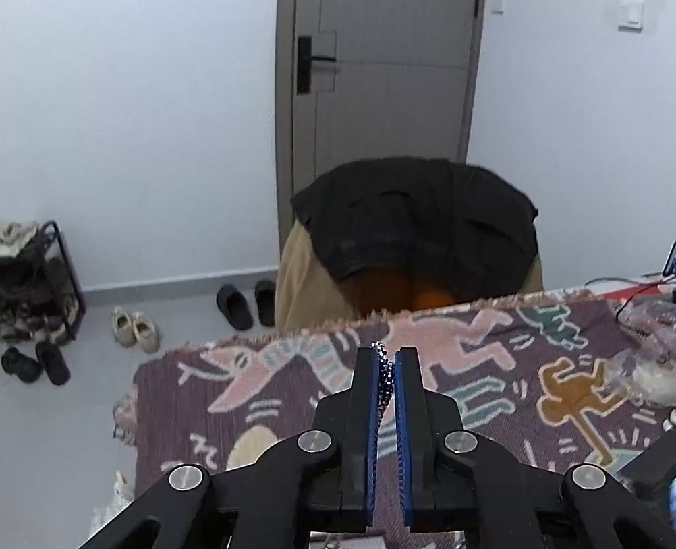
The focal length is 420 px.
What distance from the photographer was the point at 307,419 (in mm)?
480

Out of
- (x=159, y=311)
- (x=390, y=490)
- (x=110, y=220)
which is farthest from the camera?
(x=159, y=311)

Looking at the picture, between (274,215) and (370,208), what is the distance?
3.667 ft

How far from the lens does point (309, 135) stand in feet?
5.318

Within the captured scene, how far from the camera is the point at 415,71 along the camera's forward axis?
1.571m

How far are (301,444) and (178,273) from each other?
6.177ft

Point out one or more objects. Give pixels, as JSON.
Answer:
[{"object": "thin beaded chain", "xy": [380, 353]}]

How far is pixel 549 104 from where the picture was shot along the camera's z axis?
1.225m

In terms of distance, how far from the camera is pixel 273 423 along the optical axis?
18.59 inches

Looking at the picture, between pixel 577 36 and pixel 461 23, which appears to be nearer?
pixel 577 36

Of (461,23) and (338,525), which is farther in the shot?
(461,23)

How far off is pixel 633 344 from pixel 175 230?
1.684 metres

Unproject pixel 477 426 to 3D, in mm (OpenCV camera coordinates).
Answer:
(166, 188, 462)

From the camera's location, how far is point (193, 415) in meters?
0.473

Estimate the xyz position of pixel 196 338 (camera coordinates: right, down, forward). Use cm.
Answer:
(-59.3, 27.1, 165.8)

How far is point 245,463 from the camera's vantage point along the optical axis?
16.65 inches

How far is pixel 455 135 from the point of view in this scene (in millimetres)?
1778

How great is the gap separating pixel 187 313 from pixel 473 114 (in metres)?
1.574
